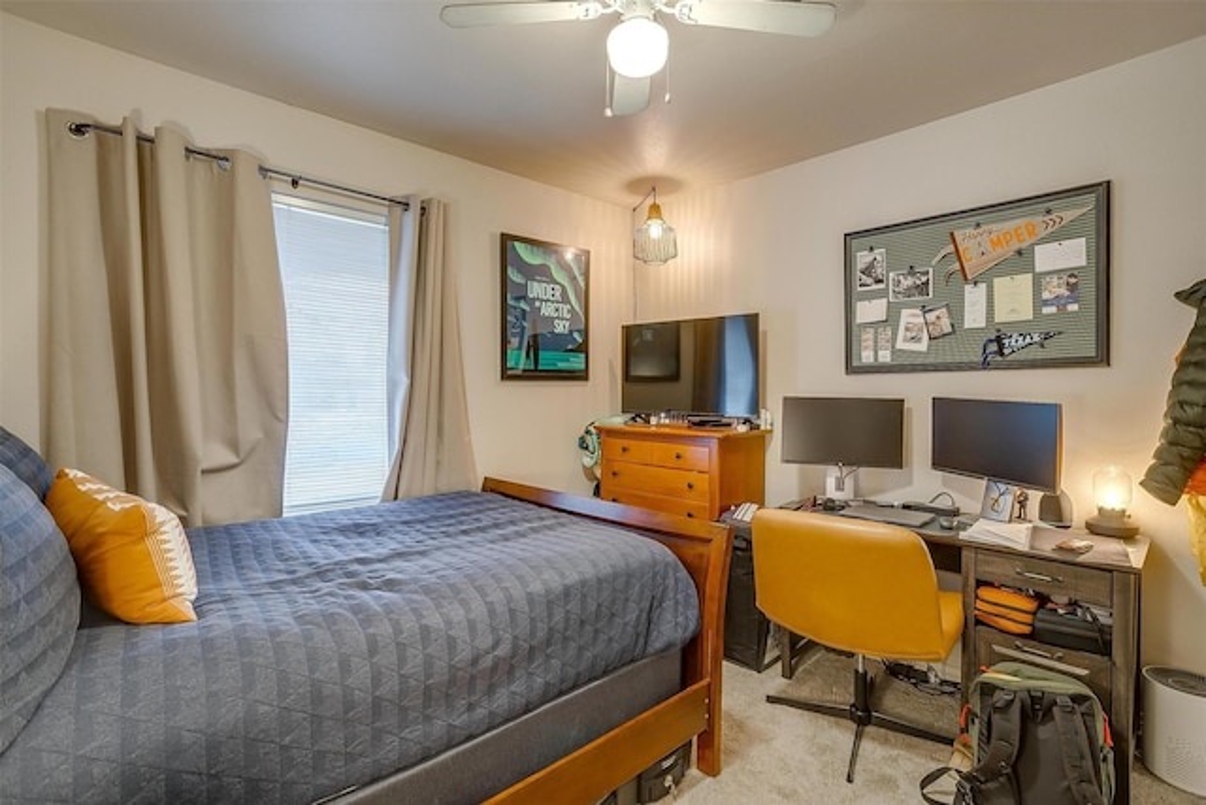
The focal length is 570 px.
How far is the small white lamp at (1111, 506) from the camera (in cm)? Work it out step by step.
Edge pixels: (1112, 465), (1112, 537)
True size ≈ 26.2 cm
Apparent size = 537 − 465 = 72 px
Distance from the camera = focal length × true size ÷ apparent size = 570 × 26.2 ÷ 72 = 207.4 cm
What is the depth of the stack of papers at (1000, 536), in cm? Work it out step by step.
Edge pixels: (959, 532), (1031, 541)
True size ≈ 25.1 cm
Apparent size = √((1031 − 959)² + (541 − 532)²) = 73 px
Distance from the camera = focal length × true size ÷ apparent size = 570 × 25.1 ÷ 73 = 196.0 cm
